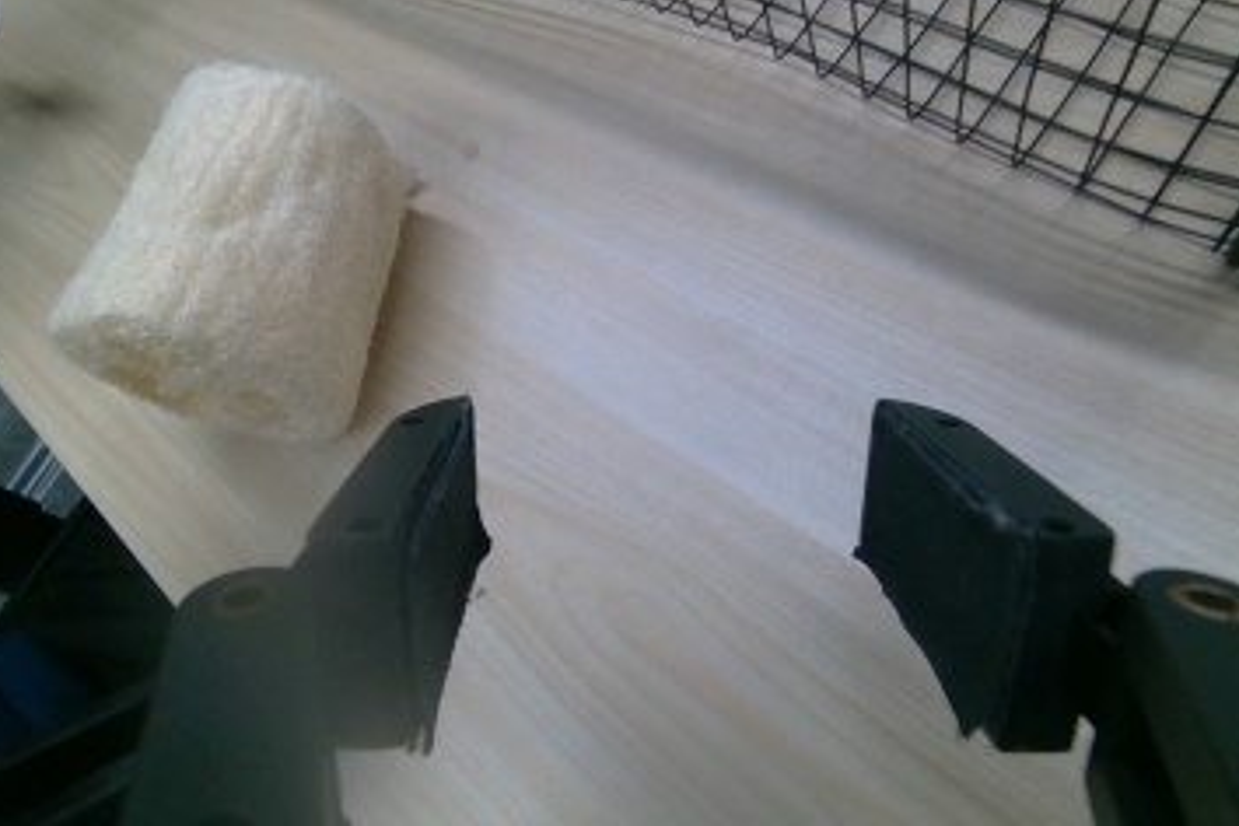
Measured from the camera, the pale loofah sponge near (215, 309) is 15.6 cm away.
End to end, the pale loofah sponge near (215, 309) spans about 8.6 cm.
